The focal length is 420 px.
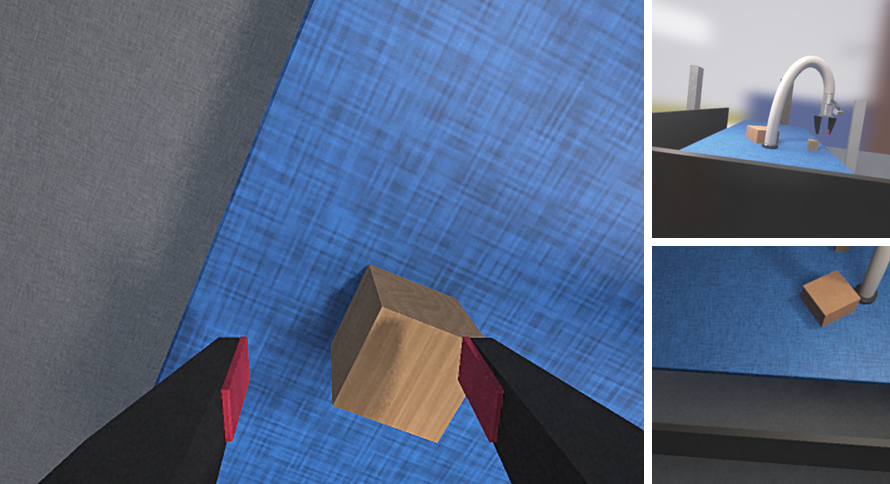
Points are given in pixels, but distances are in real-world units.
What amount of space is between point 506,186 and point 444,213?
1.34 inches

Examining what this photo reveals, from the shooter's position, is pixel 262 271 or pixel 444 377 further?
pixel 262 271

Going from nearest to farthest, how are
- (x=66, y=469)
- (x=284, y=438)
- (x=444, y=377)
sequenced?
(x=66, y=469), (x=444, y=377), (x=284, y=438)

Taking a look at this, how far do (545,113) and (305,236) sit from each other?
134 mm

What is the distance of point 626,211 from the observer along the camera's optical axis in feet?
0.729

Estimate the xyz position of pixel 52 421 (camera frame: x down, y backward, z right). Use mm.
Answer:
(528, -1244, -795)

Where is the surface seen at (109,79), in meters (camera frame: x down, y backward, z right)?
(-0.375, -0.973, -0.491)

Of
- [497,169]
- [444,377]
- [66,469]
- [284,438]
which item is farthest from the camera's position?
[284,438]

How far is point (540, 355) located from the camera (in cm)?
24.7

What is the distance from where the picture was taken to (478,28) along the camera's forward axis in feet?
0.647

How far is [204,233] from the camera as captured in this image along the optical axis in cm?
107.9

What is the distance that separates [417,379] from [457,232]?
8.1cm

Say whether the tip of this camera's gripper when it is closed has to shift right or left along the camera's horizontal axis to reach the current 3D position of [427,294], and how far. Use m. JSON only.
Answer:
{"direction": "right", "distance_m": 0.045}

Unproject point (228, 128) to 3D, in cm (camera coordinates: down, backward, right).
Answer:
(-27.0, -100.4, -22.3)

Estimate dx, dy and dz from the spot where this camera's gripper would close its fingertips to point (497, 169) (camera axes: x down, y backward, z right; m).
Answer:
(-0.074, -0.080, 0.079)

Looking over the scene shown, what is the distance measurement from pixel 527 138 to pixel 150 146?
0.972 metres

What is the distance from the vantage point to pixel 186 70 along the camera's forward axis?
96.7cm

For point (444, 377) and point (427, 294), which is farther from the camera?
point (427, 294)

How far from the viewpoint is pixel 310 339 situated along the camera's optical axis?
244 mm

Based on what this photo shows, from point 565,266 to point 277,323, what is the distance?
0.162 m

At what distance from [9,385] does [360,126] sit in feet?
4.695

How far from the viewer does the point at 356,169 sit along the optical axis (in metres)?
0.216

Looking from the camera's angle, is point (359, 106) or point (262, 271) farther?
point (262, 271)

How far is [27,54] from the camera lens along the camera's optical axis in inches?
37.74

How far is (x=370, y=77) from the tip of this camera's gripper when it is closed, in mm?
135

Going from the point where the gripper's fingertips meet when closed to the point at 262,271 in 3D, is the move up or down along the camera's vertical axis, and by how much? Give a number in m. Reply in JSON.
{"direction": "up", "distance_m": 0.021}

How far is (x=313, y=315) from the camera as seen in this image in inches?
9.44
